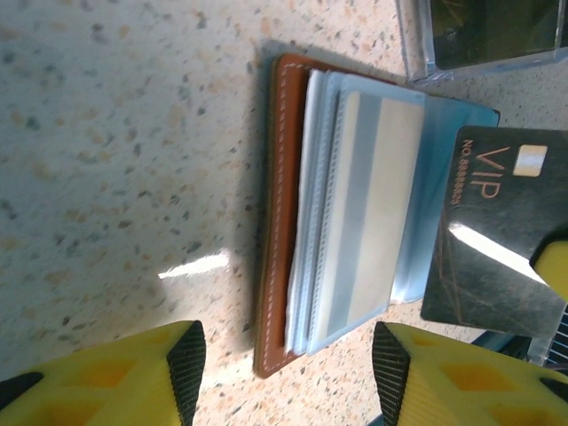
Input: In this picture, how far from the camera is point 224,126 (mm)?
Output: 96
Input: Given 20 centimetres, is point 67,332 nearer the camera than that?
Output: yes
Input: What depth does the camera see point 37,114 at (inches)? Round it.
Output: 3
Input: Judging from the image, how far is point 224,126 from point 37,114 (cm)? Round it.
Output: 4
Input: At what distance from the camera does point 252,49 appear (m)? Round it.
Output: 0.09
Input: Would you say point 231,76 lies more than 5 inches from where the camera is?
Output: no
